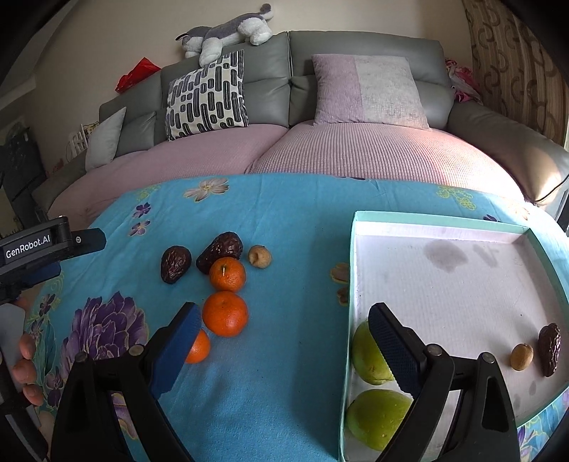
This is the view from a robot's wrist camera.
<question>Please report the distance between the lens and the point at (x=281, y=144). [cm]</question>
<answer>53.4</answer>
<question>Please report the distance between the lens and the point at (x=228, y=184). [cm]</question>
<answer>37.0</answer>
<question>Please report the distance between the lens and the point at (x=258, y=248). [cm]</question>
<answer>22.1</answer>
<question>Please report the distance between the lens and the point at (x=309, y=286). [cm]</question>
<answer>20.1</answer>
<question>Please report the distance between the lens and the point at (x=225, y=235). [cm]</question>
<answer>22.7</answer>
